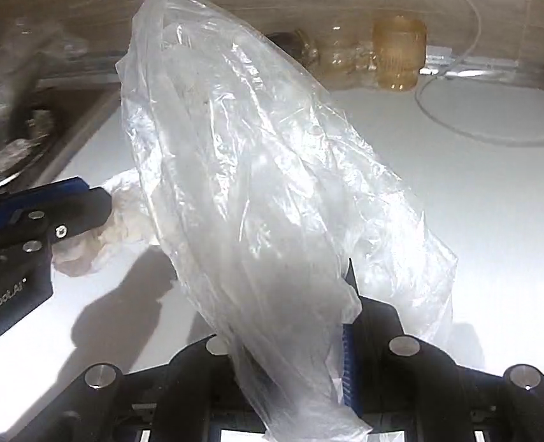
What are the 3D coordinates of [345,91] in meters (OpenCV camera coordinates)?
(0.098, -0.174, 0.503)

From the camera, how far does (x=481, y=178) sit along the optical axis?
36.0cm

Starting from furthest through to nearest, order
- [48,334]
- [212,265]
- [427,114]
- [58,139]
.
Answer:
[58,139] → [427,114] → [48,334] → [212,265]

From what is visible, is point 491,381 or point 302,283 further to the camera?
point 302,283

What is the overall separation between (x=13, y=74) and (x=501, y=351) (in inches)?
22.01

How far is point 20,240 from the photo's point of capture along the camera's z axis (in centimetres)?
11.5

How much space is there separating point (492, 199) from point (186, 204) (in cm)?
33.8

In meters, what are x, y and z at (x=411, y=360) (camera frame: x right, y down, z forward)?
(0.028, 0.030, 0.075)

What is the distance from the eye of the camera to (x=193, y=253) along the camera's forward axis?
0.311 feet

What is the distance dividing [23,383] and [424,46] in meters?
0.581

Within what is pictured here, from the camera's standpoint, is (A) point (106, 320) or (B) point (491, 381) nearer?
(B) point (491, 381)

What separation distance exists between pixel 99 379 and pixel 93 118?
0.535m

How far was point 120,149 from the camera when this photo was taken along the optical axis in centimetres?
46.8

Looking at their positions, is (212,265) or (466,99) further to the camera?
(466,99)

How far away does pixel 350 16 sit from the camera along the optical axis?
19.52 inches

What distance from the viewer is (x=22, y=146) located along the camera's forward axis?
46.5cm

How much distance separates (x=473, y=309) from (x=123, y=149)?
16.67 inches

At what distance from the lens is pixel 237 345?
88 millimetres

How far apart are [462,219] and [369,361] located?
0.290m

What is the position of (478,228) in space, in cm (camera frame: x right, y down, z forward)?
(18.4, 1.0, 31.8)

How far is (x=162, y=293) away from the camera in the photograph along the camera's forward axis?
0.315 m

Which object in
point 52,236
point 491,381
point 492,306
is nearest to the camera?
point 491,381

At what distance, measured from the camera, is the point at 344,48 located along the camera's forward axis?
47.9 centimetres
